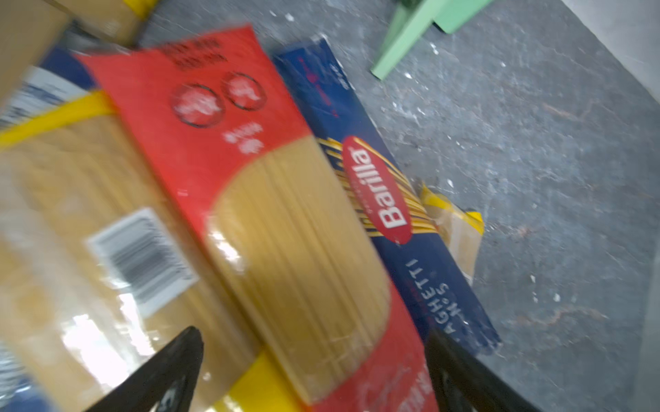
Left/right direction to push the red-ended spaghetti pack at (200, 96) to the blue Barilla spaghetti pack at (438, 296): right.
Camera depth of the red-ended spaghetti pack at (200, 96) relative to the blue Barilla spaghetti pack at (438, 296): closer.
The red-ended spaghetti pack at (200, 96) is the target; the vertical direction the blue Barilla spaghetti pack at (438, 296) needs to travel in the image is up.
